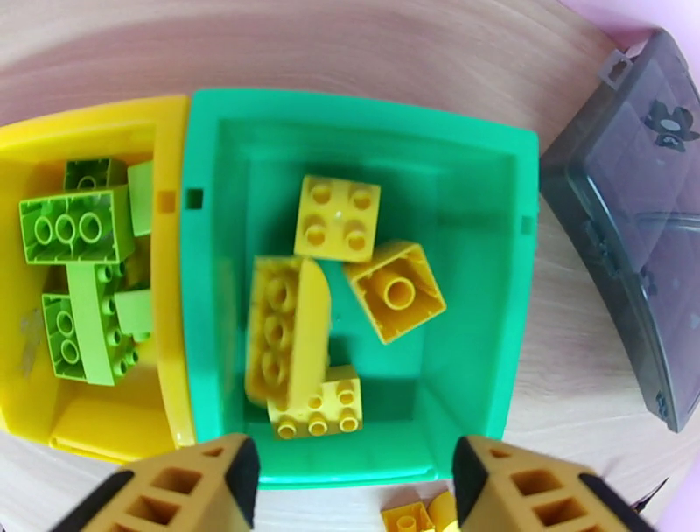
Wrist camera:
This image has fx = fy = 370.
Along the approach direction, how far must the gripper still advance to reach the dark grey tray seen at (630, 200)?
3.6 inches
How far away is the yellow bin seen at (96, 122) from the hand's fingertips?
5.2 inches
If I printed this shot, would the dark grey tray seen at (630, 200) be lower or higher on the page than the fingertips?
higher
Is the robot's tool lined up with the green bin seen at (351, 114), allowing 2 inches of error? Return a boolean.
false
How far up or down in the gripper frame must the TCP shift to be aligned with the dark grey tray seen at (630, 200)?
2.0 inches up
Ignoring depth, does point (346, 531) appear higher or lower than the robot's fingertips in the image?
lower
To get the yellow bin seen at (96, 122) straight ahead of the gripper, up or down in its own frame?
up
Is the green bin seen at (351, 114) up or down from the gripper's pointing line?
up
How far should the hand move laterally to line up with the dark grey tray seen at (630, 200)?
5.8 inches right
